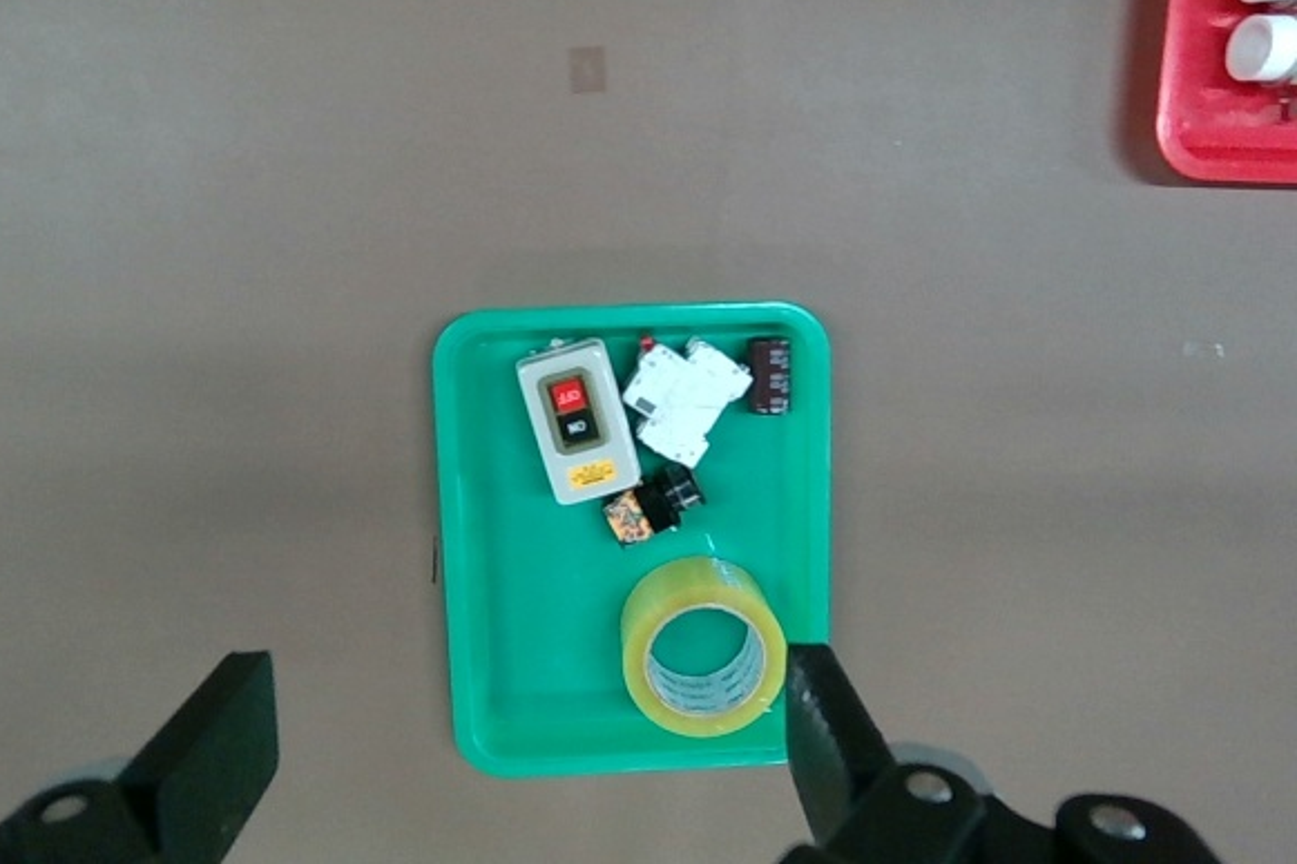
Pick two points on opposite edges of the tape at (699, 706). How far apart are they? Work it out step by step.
Physical size: about 11.9 cm
Edges: (703, 557), (703, 735)
Size in the image = 735 - 557 = 178 px
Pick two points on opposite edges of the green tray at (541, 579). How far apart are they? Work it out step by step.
Physical size: about 26.4 cm
Edges: (443, 545), (829, 533)
Size in the image = sqrt((829 - 443)^2 + (545 - 533)^2) = 386 px
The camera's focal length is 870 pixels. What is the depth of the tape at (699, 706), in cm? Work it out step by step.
Depth = focal length * physical size / size in the image = 870 * 11.9 / 178 = 58.2 cm
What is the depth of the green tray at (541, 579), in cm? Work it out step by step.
Depth = focal length * physical size / size in the image = 870 * 26.4 / 386 = 59.5 cm
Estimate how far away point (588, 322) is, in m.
0.577
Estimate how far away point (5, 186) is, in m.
0.575
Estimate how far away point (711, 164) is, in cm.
58.5
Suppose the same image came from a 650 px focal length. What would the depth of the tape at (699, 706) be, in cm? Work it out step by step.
Depth = focal length * physical size / size in the image = 650 * 11.9 / 178 = 43.5 cm
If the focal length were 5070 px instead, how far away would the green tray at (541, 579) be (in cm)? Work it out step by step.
Depth = focal length * physical size / size in the image = 5070 * 26.4 / 386 = 346.8 cm
